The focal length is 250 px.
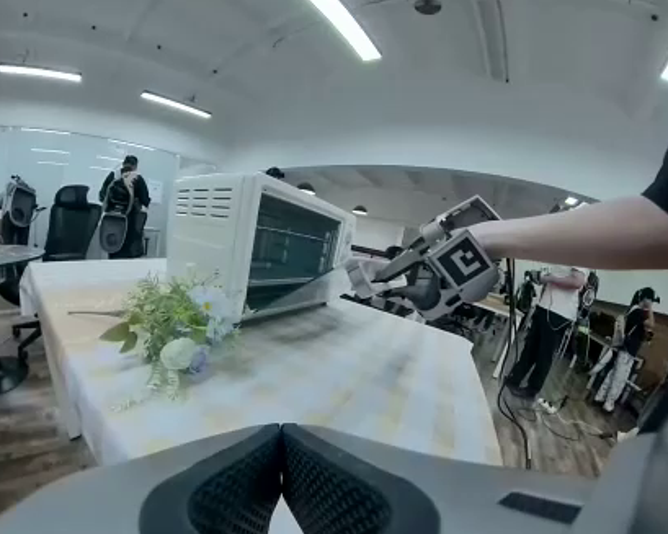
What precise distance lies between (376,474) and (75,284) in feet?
2.502

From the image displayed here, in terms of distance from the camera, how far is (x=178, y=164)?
14.241ft

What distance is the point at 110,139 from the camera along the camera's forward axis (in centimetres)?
313.7

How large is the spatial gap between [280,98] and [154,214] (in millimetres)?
3376

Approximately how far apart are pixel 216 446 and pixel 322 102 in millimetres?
4860

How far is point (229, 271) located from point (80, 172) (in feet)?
16.399

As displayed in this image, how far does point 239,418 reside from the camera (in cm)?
21.4

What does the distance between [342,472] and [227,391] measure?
0.245m

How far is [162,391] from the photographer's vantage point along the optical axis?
8.36 inches

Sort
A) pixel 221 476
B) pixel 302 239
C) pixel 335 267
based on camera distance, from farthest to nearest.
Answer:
pixel 335 267 > pixel 302 239 > pixel 221 476

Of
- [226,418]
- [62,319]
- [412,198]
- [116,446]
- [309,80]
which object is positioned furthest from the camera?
[412,198]

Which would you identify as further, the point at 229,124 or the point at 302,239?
the point at 229,124

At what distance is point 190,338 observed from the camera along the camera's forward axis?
0.854 ft

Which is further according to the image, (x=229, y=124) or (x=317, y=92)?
(x=229, y=124)

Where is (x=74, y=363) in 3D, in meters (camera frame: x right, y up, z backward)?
(-0.330, -0.115, -0.193)

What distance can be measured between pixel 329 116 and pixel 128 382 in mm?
4616

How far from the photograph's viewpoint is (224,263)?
40.5cm

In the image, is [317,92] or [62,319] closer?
[62,319]

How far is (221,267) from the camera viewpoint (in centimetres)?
41.0

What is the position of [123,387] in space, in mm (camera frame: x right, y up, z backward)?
(-234, -133, -192)

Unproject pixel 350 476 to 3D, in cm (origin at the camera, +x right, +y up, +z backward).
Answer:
(0.8, -6.2, -6.0)

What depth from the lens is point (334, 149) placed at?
13.177 ft

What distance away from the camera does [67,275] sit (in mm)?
472
